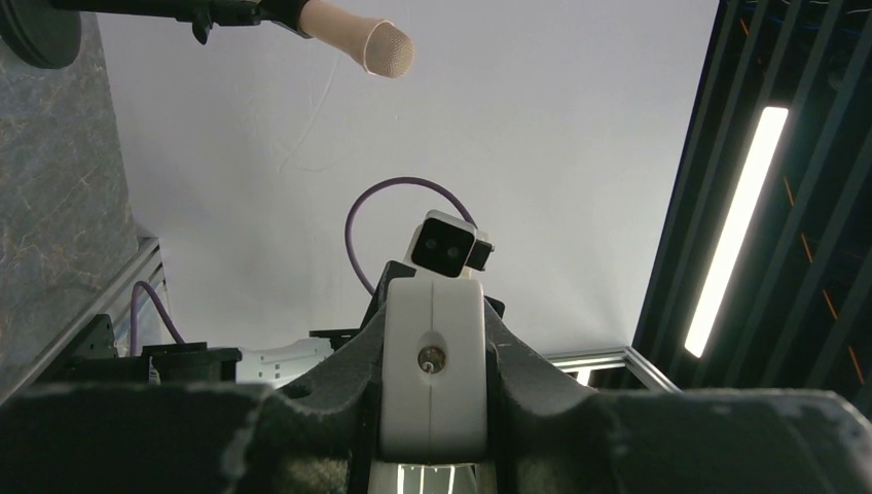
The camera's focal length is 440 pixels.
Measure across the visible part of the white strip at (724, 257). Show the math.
Real span: about 121.6 cm
Edge pixels: (691, 353), (776, 108)
Apparent span = sqrt((776 - 691)^2 + (353 - 108)^2) = 259 px
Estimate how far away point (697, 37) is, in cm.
77.0
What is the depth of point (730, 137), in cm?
206.2
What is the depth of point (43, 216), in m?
0.40
